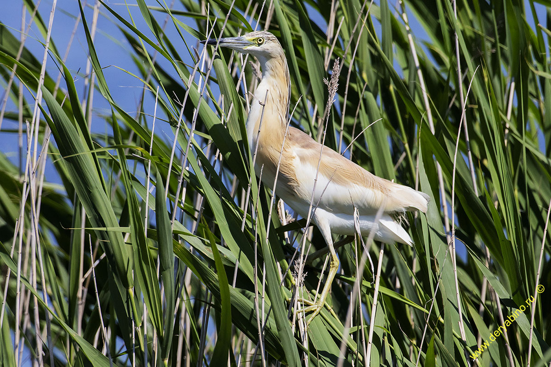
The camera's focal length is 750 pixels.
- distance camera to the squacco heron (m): 1.005
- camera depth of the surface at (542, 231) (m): 1.070
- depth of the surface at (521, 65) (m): 1.046
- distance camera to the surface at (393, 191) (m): 1.003
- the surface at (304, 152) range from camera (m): 1.014
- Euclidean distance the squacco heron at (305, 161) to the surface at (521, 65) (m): 0.333
